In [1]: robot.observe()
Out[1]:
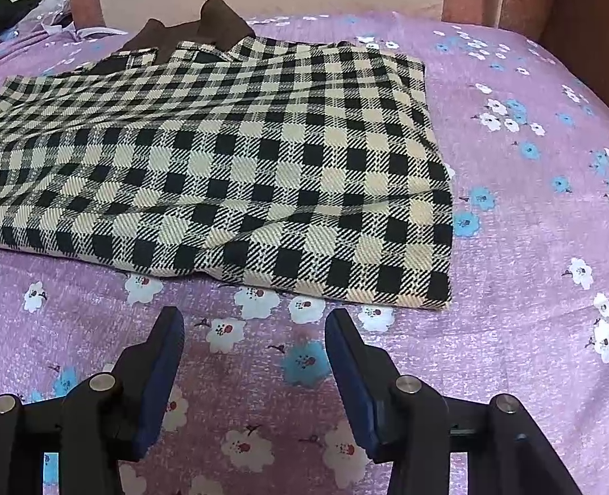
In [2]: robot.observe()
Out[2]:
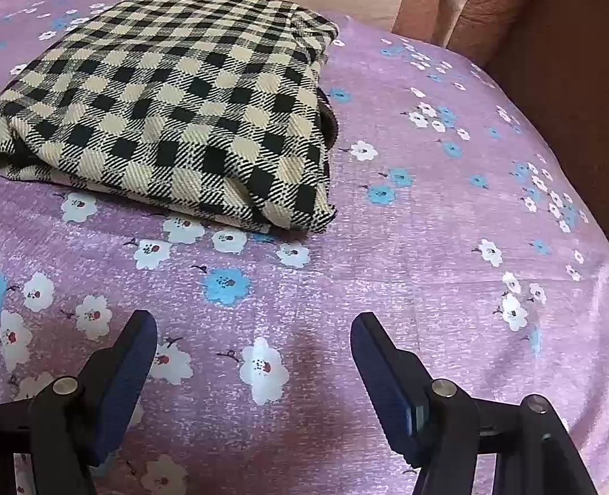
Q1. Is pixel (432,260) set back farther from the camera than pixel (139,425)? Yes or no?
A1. yes

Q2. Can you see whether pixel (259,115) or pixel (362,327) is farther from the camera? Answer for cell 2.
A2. pixel (259,115)

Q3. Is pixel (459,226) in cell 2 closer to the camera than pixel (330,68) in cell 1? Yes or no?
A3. yes

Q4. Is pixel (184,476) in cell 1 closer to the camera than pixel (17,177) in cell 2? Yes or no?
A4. yes

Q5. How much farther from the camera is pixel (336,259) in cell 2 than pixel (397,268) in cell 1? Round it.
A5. 1 in

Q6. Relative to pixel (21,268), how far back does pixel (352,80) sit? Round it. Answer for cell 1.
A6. 3 in

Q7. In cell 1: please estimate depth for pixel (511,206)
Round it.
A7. 8 in

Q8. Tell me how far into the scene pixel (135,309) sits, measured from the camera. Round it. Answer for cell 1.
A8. 7 in

